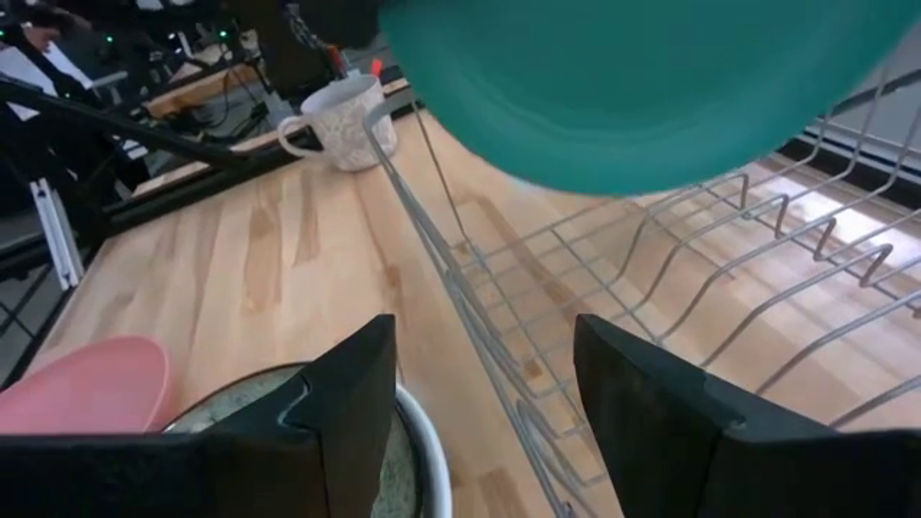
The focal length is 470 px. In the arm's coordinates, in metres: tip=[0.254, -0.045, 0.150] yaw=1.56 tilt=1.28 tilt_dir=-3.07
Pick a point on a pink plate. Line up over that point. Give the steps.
Pink plate: at (97, 393)
Spot straight below the gripper: below the image
Gap right in the image ≈ -0.376 m
Gap up in the image ≈ 0.167 m
Image right, in the arm's axes = (cos(yaw), sin(yaw)) = (cos(1.56), sin(1.56)) = (0.011, 1.000)
Image up, in the arm's axes = (-sin(yaw), cos(yaw)) = (-1.000, 0.011)
Move = gap right * image right + gap up * image up = -0.376 * (0.011, 1.000) + 0.167 * (-1.000, 0.011) = (-0.171, -0.374) m
New position = tip + move = (0.254, -0.045) + (-0.171, -0.374) = (0.083, -0.419) m
Distance to move = sqrt((-0.171)^2 + (-0.374)^2) = 0.411 m
Lined up to begin with (within 0.02 m)? 0.411 >= 0.02, so no
